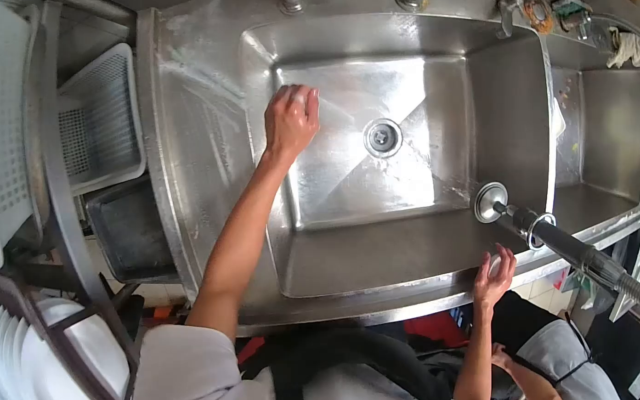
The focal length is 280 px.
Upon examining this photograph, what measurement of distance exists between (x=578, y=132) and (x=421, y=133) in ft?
2.625

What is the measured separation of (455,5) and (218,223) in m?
0.603

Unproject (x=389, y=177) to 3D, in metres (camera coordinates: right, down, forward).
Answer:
(0.215, -0.069, 0.859)

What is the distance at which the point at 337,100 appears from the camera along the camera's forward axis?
80.0 cm

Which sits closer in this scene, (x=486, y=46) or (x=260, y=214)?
(x=260, y=214)

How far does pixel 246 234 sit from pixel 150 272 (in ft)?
1.930

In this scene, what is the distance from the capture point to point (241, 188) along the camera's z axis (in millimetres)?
483

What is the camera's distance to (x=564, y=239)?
0.219m

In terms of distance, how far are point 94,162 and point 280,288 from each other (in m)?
0.637

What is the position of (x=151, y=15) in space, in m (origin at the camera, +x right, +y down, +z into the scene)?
(-0.314, -0.325, 0.359)

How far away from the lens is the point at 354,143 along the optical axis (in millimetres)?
836

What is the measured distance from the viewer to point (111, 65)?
48.6 cm

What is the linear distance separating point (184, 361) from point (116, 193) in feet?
2.192

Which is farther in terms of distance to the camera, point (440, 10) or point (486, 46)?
point (486, 46)

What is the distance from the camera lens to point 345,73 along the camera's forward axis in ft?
2.514

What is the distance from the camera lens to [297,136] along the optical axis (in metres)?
0.428

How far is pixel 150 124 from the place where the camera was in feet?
1.360

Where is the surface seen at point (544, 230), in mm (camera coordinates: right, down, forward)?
(257, 39, 248)

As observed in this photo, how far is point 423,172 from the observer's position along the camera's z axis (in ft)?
2.757

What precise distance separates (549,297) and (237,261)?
244.1 centimetres
